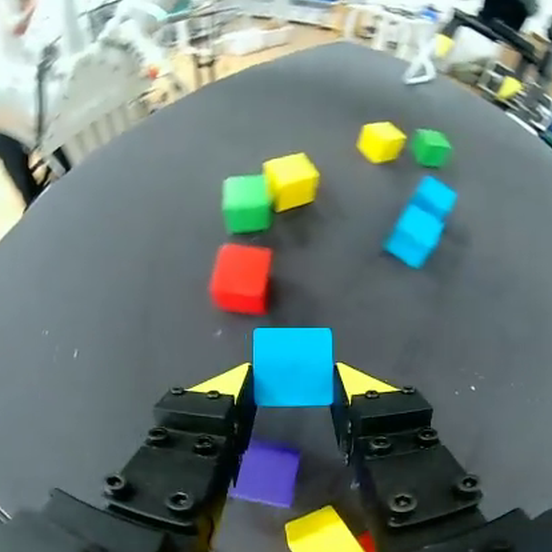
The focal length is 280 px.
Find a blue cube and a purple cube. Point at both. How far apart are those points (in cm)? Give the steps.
Blue cube: pixel (294, 366), depth ≈ 9.8 cm
Purple cube: pixel (266, 474), depth ≈ 10.3 cm
Offset across the image ≈ 6.1 cm
Depth offset = 10.3 - 9.8 = 0.5 cm
Distance = sqrt(offset across the image^2 + depth offset^2) = sqrt(6.1^2 + 0.5^2) = 6.1 cm
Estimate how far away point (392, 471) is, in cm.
5.2
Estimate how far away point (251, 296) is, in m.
0.152
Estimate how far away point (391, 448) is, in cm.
6.0
